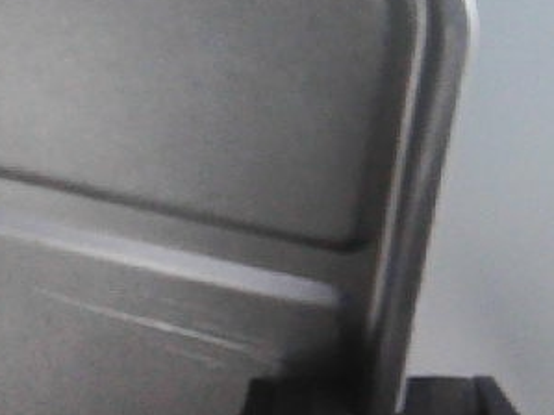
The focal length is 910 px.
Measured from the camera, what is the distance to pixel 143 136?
117mm

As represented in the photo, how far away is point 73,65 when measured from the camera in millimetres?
115

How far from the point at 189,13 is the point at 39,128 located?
0.089 ft

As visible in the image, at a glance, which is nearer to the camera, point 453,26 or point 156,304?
point 453,26

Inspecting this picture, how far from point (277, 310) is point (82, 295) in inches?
1.11

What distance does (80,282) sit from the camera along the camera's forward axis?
12.5 centimetres

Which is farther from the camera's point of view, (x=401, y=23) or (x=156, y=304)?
(x=156, y=304)

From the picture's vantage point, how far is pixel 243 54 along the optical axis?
10.8cm

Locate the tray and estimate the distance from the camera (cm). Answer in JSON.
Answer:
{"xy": [65, 58], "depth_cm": 11.5}

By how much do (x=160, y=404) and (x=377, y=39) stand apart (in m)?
0.06

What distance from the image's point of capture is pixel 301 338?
115 millimetres

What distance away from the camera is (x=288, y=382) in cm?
10.5

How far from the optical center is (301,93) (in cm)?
10.8

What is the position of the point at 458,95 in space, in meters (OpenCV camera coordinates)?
(0.020, -0.012, 0.099)

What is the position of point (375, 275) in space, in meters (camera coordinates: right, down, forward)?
(0.012, 0.008, 0.110)

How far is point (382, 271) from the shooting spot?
0.11 metres
